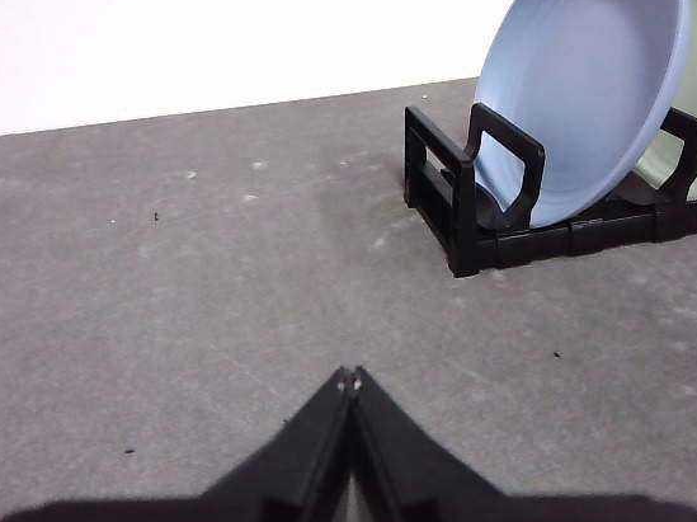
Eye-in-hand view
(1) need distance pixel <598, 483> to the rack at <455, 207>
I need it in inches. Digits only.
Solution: 7.1
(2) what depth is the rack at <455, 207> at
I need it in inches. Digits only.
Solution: 14.2
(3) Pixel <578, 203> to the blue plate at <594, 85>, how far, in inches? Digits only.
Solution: 3.5
